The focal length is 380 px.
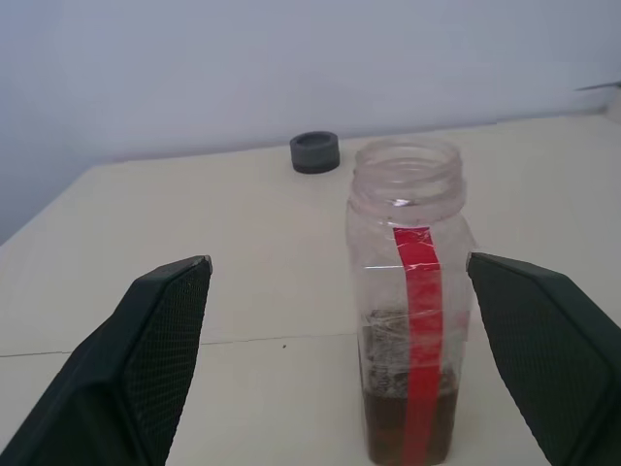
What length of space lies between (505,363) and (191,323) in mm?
70

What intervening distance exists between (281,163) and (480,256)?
0.485 metres

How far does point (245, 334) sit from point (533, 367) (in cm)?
23.8

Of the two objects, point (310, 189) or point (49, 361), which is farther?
point (310, 189)

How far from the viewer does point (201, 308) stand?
0.309 ft

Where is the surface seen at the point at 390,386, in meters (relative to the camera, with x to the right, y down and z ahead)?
(0.034, 0.064, 0.161)

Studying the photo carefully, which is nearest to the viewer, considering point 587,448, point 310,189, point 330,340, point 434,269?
point 587,448

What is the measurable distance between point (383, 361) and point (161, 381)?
10.8 cm

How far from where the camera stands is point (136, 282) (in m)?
0.077

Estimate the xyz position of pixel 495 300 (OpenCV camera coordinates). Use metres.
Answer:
(0.043, 0.015, 0.089)

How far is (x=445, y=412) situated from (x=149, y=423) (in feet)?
0.481

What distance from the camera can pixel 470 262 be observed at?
0.337ft

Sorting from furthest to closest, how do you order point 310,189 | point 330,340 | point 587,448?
point 310,189 > point 330,340 > point 587,448

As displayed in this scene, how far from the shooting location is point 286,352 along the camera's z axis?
10.56 inches

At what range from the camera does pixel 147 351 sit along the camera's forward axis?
6.3 cm

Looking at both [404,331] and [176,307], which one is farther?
[404,331]

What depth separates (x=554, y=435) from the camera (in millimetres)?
67

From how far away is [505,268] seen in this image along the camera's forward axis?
3.35 inches

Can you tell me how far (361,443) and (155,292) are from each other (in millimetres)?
182

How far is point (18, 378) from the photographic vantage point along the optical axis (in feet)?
0.927

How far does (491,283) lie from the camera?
9.0 centimetres

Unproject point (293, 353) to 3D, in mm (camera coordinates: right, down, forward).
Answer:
(-12, 83, 268)

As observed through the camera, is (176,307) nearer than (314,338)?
Yes
